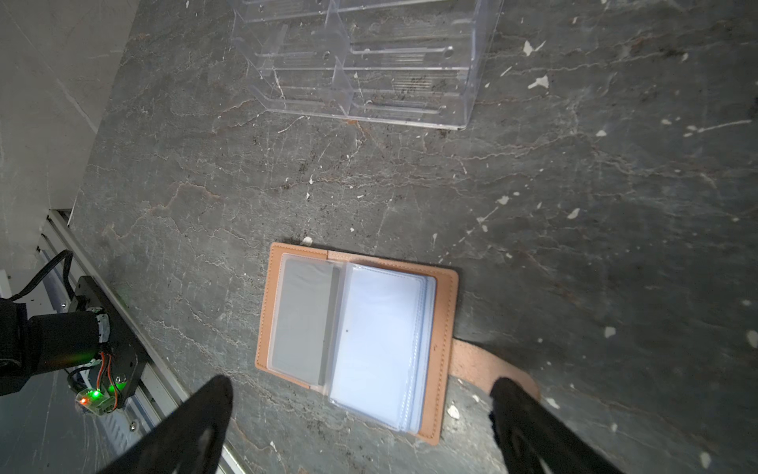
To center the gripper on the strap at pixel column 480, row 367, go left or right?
Right.
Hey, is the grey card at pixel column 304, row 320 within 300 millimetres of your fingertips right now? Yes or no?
Yes.
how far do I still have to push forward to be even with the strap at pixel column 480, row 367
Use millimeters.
Approx. 49 millimetres.
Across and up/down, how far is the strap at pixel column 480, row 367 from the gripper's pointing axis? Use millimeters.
73 millimetres to the right; 53 millimetres down.
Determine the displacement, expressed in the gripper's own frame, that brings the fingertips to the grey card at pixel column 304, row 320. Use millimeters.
46 millimetres to the left; 66 millimetres down; 103 millimetres forward.
